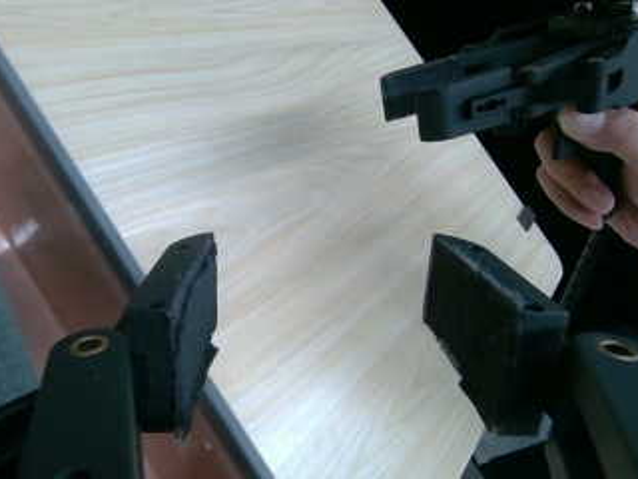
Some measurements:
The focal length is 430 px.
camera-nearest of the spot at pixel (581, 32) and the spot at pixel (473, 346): The spot at pixel (473, 346).
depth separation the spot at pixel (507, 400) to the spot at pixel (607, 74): 4 inches.
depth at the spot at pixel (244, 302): 11 inches.
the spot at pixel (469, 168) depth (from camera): 21 inches.
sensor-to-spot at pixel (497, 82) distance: 8 inches.
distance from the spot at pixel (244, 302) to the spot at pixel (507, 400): 8 inches.
